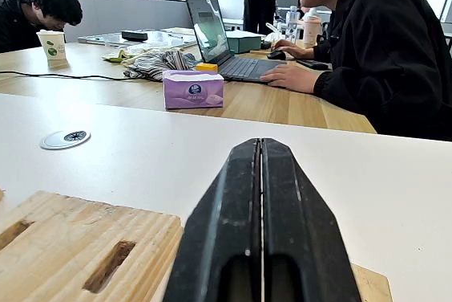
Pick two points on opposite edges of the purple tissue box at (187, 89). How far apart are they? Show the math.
Actual size ≈ 12.2 cm
Edges: (163, 89), (223, 89)
Size in the image = 223 - 163 = 60 px
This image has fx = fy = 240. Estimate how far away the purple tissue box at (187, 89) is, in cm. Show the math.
Distance = focal length × actual size / size in the image = 240 × 12.2 / 60 = 48.8 cm
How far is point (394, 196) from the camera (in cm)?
28.9
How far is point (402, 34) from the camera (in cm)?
51.9
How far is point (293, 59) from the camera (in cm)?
114.3
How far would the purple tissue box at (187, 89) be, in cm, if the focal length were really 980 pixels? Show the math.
Distance = focal length × actual size / size in the image = 980 × 12.2 / 60 = 199.3 cm
